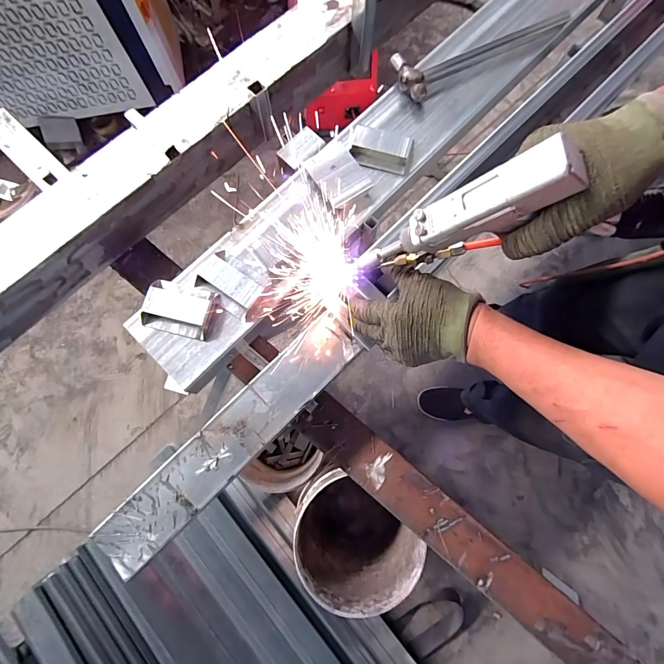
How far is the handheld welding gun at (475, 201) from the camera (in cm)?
33.7
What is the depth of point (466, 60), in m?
0.650
